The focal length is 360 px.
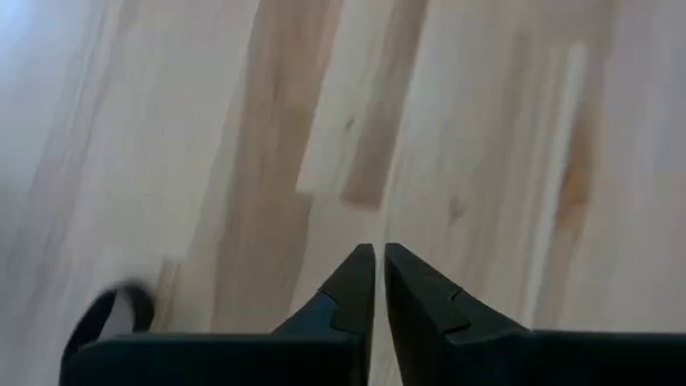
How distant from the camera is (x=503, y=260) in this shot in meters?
0.182

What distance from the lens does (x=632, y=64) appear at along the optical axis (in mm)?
191

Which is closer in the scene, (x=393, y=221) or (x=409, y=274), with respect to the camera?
(x=409, y=274)

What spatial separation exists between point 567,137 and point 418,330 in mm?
165

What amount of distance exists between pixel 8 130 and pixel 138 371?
22.1 cm

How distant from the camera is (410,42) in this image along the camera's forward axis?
193mm

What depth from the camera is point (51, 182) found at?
0.611 feet

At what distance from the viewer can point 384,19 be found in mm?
194

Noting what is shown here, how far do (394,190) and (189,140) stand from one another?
0.356ft

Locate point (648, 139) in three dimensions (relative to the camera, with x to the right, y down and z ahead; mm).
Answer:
(161, -28, 187)

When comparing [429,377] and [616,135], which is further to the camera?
[616,135]

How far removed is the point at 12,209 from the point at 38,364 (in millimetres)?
78

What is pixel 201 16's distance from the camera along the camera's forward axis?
19.5 centimetres

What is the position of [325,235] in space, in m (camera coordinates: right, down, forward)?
(-0.009, 0.021, 0.183)

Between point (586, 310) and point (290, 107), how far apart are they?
0.183 meters

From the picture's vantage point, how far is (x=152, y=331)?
7.05 inches

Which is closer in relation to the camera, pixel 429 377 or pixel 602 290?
pixel 429 377

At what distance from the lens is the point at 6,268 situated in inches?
7.17

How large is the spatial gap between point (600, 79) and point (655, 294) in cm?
11.5

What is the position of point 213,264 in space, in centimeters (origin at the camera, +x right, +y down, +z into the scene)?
(-6.5, 3.6, 18.2)

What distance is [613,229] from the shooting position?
183 mm
